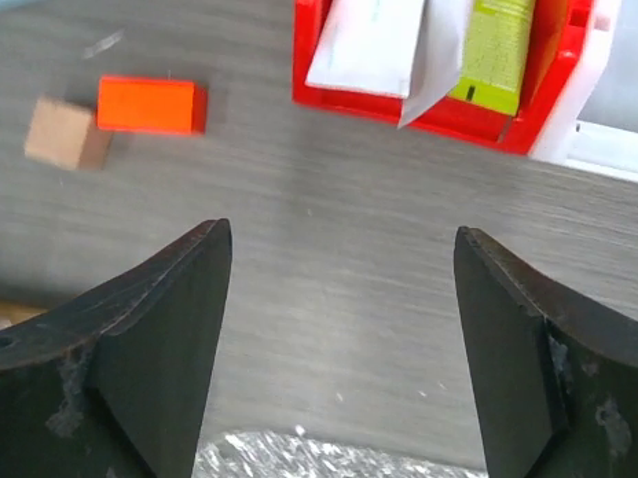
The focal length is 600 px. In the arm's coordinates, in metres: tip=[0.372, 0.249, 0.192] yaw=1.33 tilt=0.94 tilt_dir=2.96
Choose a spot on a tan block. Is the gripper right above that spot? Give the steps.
Tan block: pixel (69, 143)
Spot straight below the gripper: (365, 222)
Gap right in the picture ~ -0.151 m
Gap up in the picture ~ 0.039 m
Picture right, in the arm's axes = (cos(yaw), sin(yaw)) = (cos(1.33), sin(1.33)) = (0.238, 0.971)
Picture up, in the arm's axes = (-sin(yaw), cos(yaw)) = (-0.971, 0.238)
Move = gap right * picture right + gap up * picture up = -0.151 * (0.238, 0.971) + 0.039 * (-0.971, 0.238) = (-0.074, -0.137) m
New position = tip + move = (0.372, 0.249) + (-0.074, -0.137) = (0.298, 0.112) m
Distance to move = sqrt((-0.074)**2 + (-0.137)**2) = 0.156 m
Lined up (within 0.02 m)? 0.156 >= 0.02, so no
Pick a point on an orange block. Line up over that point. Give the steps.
Orange block: pixel (146, 105)
Spot straight below the gripper: (365, 222)
Gap right in the picture ~ -0.111 m
Gap up in the picture ~ 0.059 m
Picture right, in the arm's axes = (cos(yaw), sin(yaw)) = (cos(1.33), sin(1.33)) = (0.238, 0.971)
Picture up, in the arm's axes = (-sin(yaw), cos(yaw)) = (-0.971, 0.238)
Move = gap right * picture right + gap up * picture up = -0.111 * (0.238, 0.971) + 0.059 * (-0.971, 0.238) = (-0.084, -0.094) m
New position = tip + move = (0.372, 0.249) + (-0.084, -0.094) = (0.288, 0.155) m
Distance to move = sqrt((-0.084)**2 + (-0.094)**2) = 0.126 m
Lined up before moving (within 0.02 m)? 0.126 >= 0.02, so no
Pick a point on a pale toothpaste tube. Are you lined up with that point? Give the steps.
Pale toothpaste tube: pixel (365, 57)
Spot straight below the gripper: (365, 222)
Gap right in the picture ~ 0.002 m
Gap up in the picture ~ 0.073 m
Picture right, in the arm's axes = (cos(yaw), sin(yaw)) = (cos(1.33), sin(1.33)) = (0.238, 0.971)
Picture up, in the arm's axes = (-sin(yaw), cos(yaw)) = (-0.971, 0.238)
Move = gap right * picture right + gap up * picture up = 0.002 * (0.238, 0.971) + 0.073 * (-0.971, 0.238) = (-0.070, 0.019) m
New position = tip + move = (0.372, 0.249) + (-0.070, 0.019) = (0.302, 0.268) m
Distance to move = sqrt((-0.070)**2 + 0.019**2) = 0.073 m
Lined up (within 0.02 m)? 0.073 >= 0.02, so no
